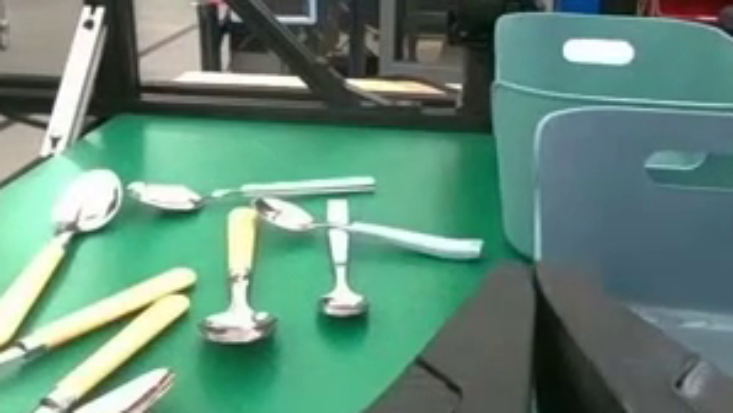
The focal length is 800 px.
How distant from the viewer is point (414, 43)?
10.237ft

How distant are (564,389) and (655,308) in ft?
1.237

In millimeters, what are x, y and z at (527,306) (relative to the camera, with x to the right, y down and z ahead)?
(18, 11, 89)

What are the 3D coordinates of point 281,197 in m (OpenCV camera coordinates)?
(-0.061, -0.007, 0.603)

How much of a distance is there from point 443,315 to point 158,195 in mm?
235

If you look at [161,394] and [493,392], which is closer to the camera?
[493,392]

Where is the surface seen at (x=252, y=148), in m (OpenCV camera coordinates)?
(-0.097, -0.051, 0.705)

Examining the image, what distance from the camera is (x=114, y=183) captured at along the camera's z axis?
1.881 feet

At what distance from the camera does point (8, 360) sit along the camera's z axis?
403 millimetres

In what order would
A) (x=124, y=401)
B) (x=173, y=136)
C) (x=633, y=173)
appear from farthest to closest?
(x=173, y=136) > (x=633, y=173) > (x=124, y=401)

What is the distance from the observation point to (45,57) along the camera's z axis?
13.103ft

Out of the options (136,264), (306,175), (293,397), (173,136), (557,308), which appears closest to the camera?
(557,308)

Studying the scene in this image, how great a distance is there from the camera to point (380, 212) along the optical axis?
1.899 feet

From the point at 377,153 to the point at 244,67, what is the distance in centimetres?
237.4

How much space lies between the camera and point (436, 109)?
75.4 centimetres

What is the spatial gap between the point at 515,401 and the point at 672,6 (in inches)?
167.44

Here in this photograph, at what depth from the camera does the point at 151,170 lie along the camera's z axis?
652 mm

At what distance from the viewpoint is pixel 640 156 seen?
1.351 feet

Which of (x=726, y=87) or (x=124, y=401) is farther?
(x=726, y=87)

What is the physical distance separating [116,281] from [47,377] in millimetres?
94

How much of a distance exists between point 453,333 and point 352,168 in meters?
0.583

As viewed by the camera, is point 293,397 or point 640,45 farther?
point 640,45

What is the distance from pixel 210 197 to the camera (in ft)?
1.962
